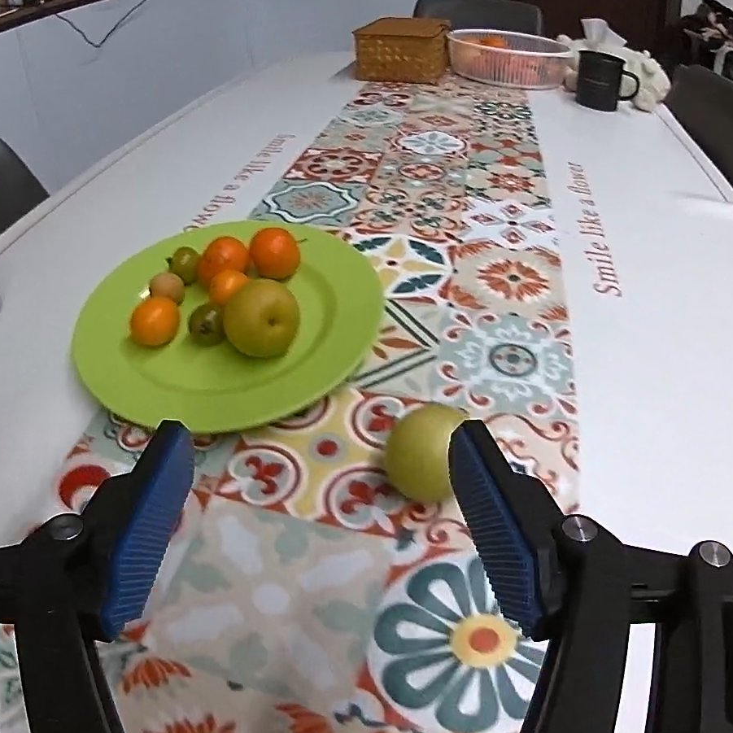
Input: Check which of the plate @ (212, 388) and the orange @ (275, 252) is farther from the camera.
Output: the orange
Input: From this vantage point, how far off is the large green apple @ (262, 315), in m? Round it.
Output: approximately 0.30 meters
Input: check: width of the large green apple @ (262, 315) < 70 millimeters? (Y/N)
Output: Y
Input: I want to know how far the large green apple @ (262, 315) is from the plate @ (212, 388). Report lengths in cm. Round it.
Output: approximately 6 centimeters
